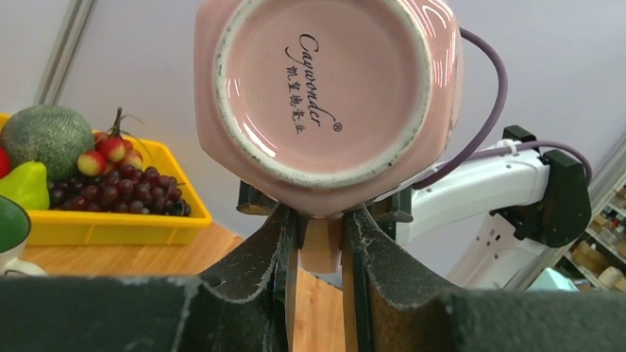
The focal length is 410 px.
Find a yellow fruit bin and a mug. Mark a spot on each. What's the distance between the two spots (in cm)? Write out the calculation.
Yellow fruit bin: pixel (59, 227), depth ≈ 52.0 cm
Mug: pixel (329, 43), depth ≈ 8.7 cm
Difference in the image plane ≈ 36.2 cm
Depth difference = 52.0 − 8.7 = 43.3 cm
Total distance = √(difference in the image plane² + depth difference²) = √(36.2² + 43.3²) = 56.4 cm
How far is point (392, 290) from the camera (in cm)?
6.8
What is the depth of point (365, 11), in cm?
8.4
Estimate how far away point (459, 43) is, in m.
0.089
